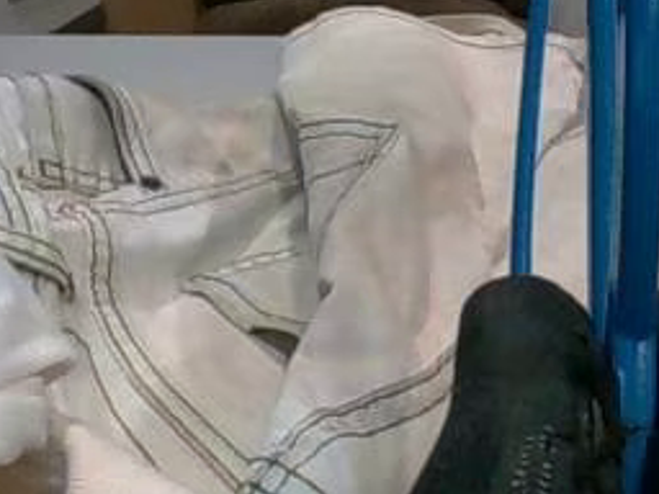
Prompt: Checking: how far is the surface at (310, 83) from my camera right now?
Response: 45.8 centimeters.

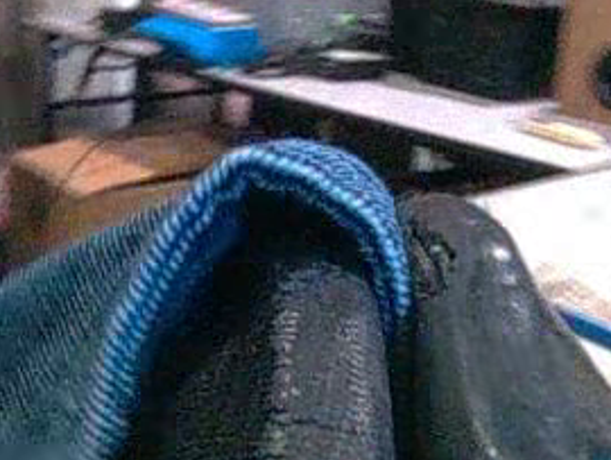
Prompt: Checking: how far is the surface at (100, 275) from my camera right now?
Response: 7.6 centimeters.

